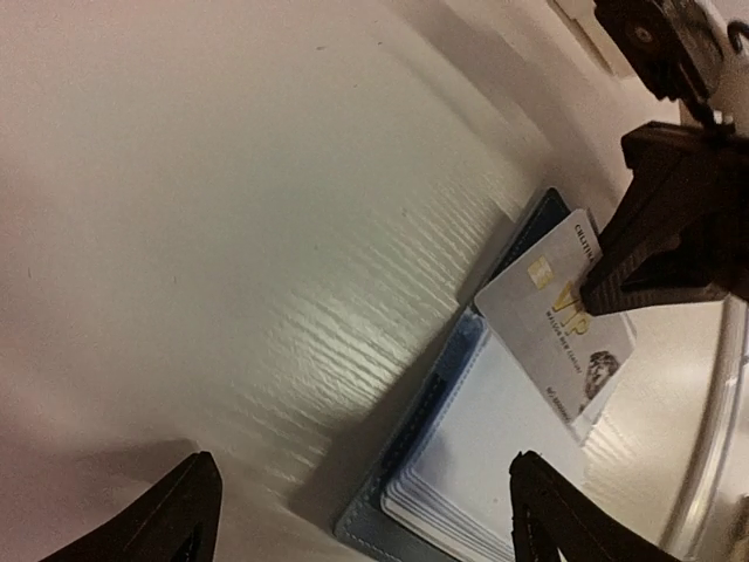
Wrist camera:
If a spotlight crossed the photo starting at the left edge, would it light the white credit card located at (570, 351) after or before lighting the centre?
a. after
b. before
a. after
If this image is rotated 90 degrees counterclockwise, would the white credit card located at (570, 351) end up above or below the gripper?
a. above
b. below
a. above
